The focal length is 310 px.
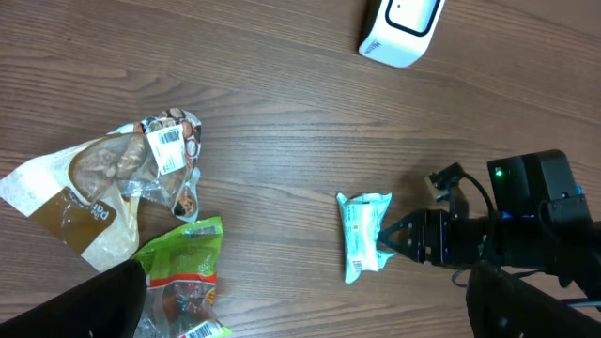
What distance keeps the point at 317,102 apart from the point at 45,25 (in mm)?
356

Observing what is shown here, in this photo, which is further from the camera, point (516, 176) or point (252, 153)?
point (252, 153)

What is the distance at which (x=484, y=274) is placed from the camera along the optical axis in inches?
3.26

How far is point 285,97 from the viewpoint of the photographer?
0.443m

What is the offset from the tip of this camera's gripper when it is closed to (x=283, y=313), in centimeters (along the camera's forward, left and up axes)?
(34.1, 2.6, -17.2)

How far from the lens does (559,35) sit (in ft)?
1.915

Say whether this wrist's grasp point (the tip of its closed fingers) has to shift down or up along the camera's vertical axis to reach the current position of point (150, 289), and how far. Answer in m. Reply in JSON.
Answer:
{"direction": "down", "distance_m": 0.104}

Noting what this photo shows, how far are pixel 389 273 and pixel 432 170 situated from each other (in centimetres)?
18.3

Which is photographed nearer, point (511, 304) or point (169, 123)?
point (511, 304)

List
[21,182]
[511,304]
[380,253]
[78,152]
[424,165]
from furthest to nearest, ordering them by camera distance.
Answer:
[424,165] → [380,253] → [78,152] → [21,182] → [511,304]

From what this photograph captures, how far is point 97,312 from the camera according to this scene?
74 mm

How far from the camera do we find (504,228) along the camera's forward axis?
0.330m

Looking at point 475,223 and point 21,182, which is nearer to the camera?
point 21,182

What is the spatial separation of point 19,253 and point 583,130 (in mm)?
939

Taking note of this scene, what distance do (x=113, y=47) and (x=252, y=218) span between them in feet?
0.939

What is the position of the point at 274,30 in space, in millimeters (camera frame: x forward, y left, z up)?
(441, 40, 202)

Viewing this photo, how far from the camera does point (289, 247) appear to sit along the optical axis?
17.35 inches

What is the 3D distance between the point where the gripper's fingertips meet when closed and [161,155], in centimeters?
29.5

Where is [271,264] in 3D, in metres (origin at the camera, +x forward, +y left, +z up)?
(0.434, 0.043, -0.134)

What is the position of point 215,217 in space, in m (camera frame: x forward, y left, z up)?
(0.402, 0.114, -0.063)

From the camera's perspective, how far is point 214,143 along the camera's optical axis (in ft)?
1.367

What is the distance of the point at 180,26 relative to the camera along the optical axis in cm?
40.8

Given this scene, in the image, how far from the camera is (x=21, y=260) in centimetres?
35.7

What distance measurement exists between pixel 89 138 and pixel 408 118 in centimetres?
45.5

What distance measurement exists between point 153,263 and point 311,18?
400mm

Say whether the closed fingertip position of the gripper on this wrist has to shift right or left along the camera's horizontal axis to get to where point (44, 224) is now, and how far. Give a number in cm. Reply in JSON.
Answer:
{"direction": "left", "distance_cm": 21.0}

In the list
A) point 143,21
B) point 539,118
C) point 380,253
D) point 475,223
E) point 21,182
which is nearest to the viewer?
point 21,182
